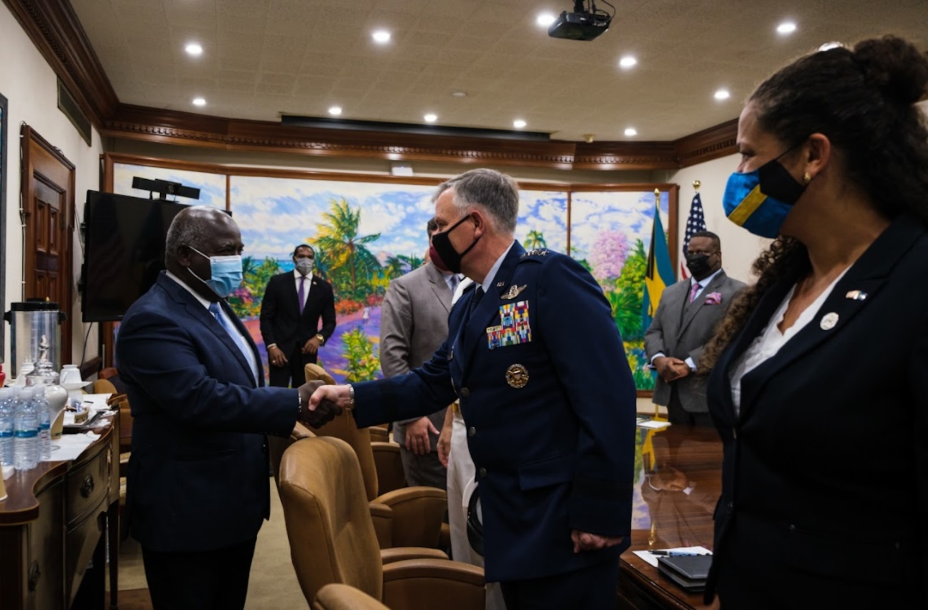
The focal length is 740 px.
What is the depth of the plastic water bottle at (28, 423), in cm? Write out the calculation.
Opposite edges: (27, 386), (26, 470)
Physical size ≈ 22.7 cm
Size in pixels = √((27 - 26)² + (470 - 386)²) = 84 px
Distance from the camera = focal length × physical size / size in pixels = 740 × 22.7 / 84 = 200.0 cm
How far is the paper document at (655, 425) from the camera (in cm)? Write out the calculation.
Opposite edges: (636, 424), (670, 424)
Physical size ≈ 16.8 cm
Size in pixels = 670 - 636 = 34 px
Distance from the camera = focal length × physical size / size in pixels = 740 × 16.8 / 34 = 365.6 cm
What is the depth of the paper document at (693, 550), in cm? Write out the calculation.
Opposite edges: (641, 558), (712, 553)
Physical size ≈ 16.2 cm
Size in pixels = √((712 - 641)² + (558 - 553)²) = 71 px
Distance from the camera = focal length × physical size / size in pixels = 740 × 16.2 / 71 = 168.8 cm
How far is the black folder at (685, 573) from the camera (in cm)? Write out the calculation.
Opposite edges: (657, 565), (711, 565)
Physical size ≈ 11.2 cm
Size in pixels = 711 - 657 = 54 px
Distance from the camera = focal length × physical size / size in pixels = 740 × 11.2 / 54 = 153.5 cm
